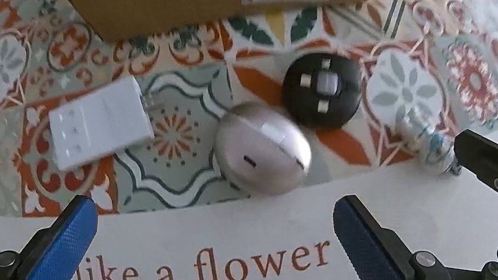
- Looking at the picture, what's the actual width of the silver mouse at (262, 150) in centimeters? Tell me briefly.
- Around 6.0 cm across.
- What's the distance from my viewpoint to the floral cloth at (461, 27) in centimeters? Tell me briefly.
- 20.9 cm, roughly.
- How far are the floral cloth at (461, 27) and the silver mouse at (262, 150) from each other in centimeters? Tell me briefly.
- Straight line: 25.1 cm.
- distance camera the silver mouse at (262, 150)
(in centimeters) Tell me briefly.
- Looks like 16.5 cm.
